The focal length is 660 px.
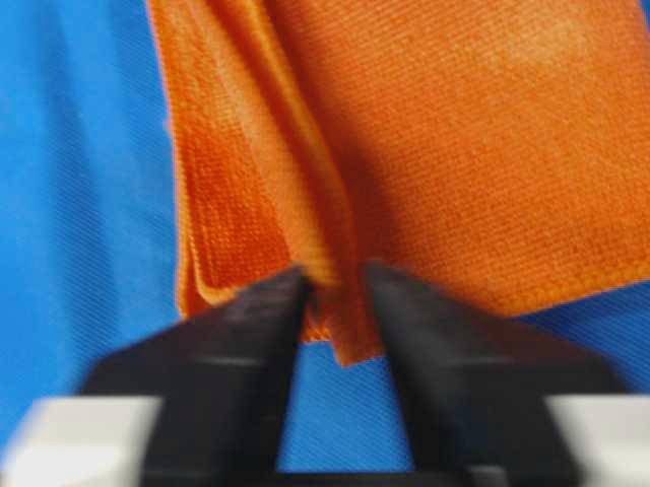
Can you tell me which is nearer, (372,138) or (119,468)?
(119,468)

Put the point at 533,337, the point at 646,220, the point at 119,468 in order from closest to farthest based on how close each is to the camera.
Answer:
the point at 119,468, the point at 533,337, the point at 646,220

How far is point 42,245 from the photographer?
0.727ft

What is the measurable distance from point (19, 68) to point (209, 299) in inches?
4.84

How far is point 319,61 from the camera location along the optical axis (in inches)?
7.34

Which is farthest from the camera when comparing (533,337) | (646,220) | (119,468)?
(646,220)

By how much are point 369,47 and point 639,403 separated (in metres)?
0.133

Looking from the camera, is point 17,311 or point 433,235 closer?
point 433,235

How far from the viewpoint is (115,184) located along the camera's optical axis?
8.63 inches

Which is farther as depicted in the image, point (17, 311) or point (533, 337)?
point (17, 311)

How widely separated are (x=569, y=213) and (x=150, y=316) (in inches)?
5.07

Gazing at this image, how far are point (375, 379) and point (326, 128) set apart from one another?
0.075 m

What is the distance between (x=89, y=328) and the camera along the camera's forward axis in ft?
0.704

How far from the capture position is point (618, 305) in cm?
18.8

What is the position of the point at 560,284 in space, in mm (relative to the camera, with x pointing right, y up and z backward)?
(59, -8, -163)

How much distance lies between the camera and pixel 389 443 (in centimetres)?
19.4

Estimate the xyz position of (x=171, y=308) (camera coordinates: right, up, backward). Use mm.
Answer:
(-48, -18, -210)

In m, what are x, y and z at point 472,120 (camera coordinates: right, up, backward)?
(0.041, 0.036, -0.177)

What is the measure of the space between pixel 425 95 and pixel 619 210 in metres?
0.058

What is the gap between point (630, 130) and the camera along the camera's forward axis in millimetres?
164

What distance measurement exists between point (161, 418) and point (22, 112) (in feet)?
0.619

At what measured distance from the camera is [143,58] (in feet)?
0.730

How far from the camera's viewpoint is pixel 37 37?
23.3cm
